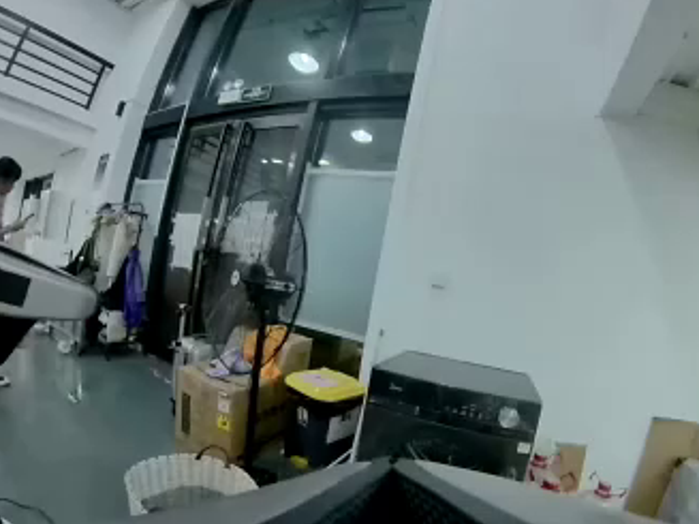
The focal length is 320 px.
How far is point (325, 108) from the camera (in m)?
2.45
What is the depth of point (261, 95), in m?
2.55
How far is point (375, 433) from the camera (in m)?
1.12
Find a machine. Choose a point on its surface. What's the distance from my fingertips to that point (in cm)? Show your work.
Where the fingertips would meet: at (373, 455), depth ≈ 10.7 cm
Machine: at (445, 411), depth ≈ 104.2 cm
Ahead = object depth - fingertip depth = 104.2 - 10.7 = 93.5 cm
Right of the fingertips ≈ 18.1 cm
Down from the fingertips ≈ 30.9 cm
Straight-line distance = √(ahead² + right² + down²) = √(93.5² + 18.1² + 30.9²) = 100.1 cm
